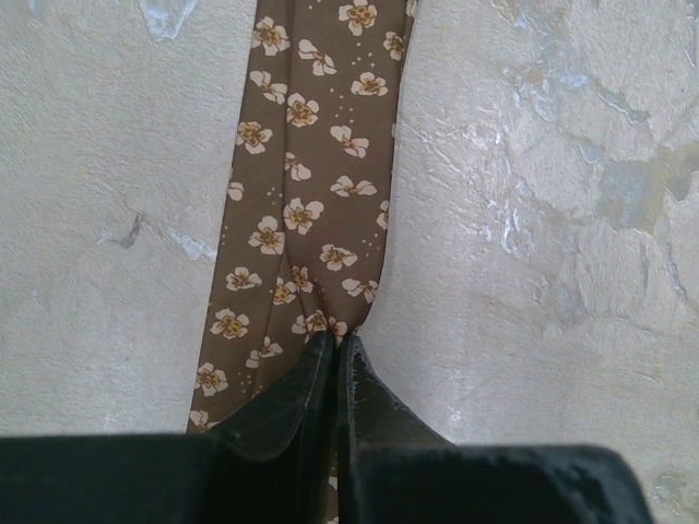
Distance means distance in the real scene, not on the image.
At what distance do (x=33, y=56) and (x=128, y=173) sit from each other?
43mm

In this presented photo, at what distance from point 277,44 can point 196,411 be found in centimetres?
12.2

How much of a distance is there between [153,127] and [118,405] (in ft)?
0.302

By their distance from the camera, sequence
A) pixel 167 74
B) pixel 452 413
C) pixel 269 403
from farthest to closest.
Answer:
1. pixel 452 413
2. pixel 167 74
3. pixel 269 403

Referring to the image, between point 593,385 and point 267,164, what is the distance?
0.469 feet

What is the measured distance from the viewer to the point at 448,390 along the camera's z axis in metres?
0.168

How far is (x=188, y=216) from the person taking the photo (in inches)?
6.04

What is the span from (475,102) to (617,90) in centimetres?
5.2

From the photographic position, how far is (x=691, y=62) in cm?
16.3

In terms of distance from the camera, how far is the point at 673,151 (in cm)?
16.6

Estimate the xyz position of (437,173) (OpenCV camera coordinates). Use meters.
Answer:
(0.030, -0.030, 0.159)

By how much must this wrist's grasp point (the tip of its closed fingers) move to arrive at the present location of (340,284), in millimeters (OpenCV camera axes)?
(0, -18, 10)

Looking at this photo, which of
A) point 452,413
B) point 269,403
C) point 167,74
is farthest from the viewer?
point 452,413

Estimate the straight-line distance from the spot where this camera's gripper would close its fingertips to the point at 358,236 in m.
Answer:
0.035

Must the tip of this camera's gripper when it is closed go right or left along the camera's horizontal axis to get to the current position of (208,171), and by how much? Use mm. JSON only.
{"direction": "left", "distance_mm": 42}

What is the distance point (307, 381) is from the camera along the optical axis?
0.329ft

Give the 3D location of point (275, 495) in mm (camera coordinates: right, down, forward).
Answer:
(-7, 24, 48)

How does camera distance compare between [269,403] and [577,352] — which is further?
[577,352]

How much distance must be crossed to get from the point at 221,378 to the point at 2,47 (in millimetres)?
121

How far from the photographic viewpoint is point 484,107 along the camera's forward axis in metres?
0.158

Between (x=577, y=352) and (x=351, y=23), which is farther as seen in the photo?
(x=577, y=352)

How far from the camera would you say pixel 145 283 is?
0.507 ft

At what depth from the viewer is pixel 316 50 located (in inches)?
5.91

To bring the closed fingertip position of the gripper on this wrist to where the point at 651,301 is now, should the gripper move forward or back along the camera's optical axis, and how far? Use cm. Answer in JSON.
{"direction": "forward", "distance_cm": 2.3}

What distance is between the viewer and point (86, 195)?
0.150 meters

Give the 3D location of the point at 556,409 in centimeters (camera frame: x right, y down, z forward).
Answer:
(7.7, 5.5, 17.3)

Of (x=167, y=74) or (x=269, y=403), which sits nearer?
(x=269, y=403)
